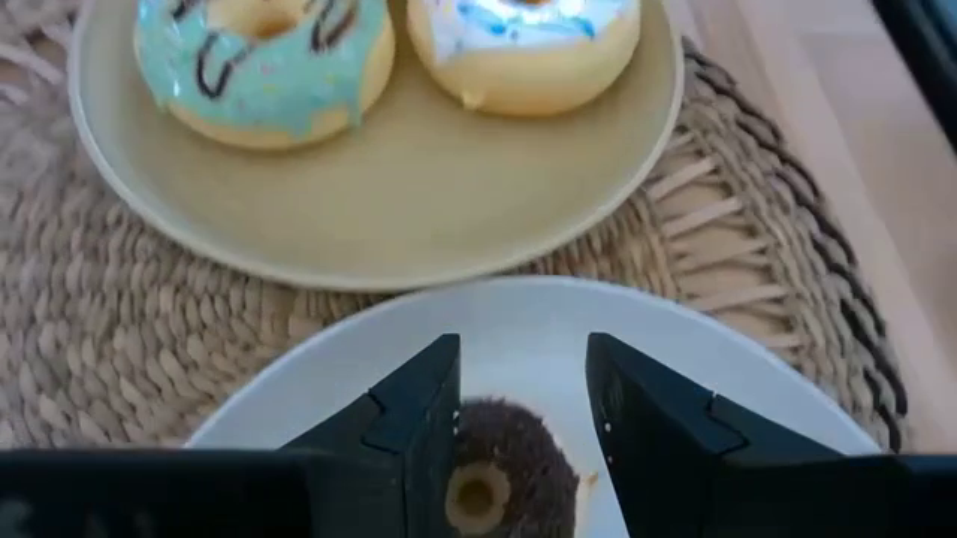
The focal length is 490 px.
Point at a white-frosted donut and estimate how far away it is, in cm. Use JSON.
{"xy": [524, 45], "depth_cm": 15.0}
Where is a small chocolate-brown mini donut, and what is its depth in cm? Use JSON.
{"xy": [501, 475], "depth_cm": 10.9}
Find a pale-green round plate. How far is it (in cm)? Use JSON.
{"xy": [389, 209], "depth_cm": 15.9}
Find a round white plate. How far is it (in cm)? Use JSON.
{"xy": [718, 374], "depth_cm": 12.7}
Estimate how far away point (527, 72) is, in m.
0.153
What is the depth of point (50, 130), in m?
0.171
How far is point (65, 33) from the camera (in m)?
0.192
